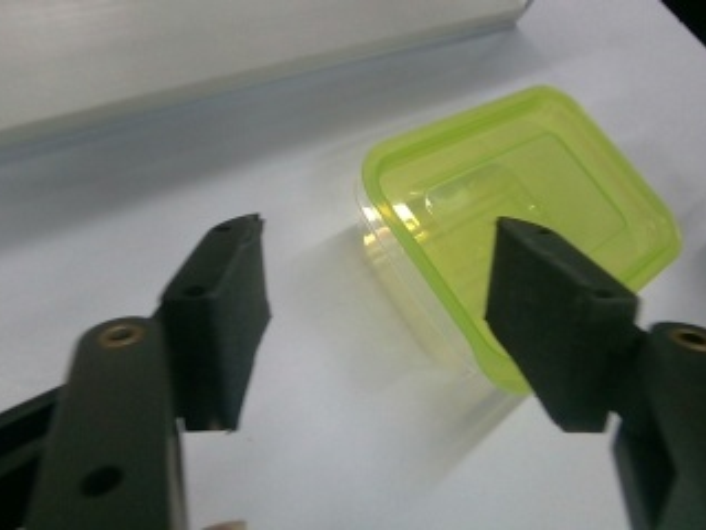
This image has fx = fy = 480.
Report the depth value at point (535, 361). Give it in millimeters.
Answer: 93 millimeters
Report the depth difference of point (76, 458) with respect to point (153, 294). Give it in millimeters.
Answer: -135 millimeters
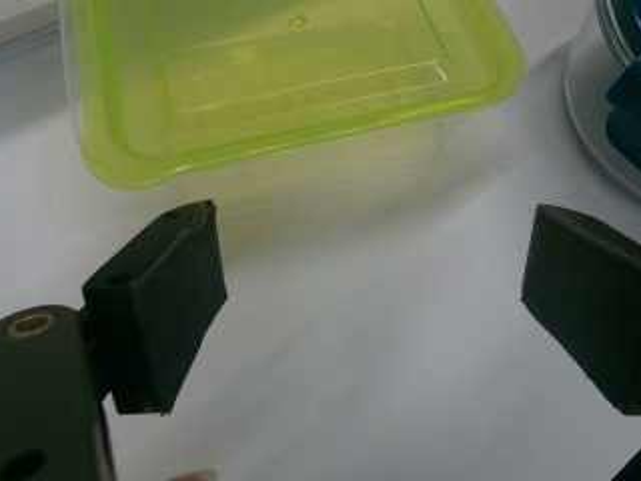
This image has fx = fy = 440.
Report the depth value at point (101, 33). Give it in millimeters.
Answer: 153 millimeters
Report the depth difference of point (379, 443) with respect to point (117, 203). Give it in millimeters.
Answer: -32 millimeters
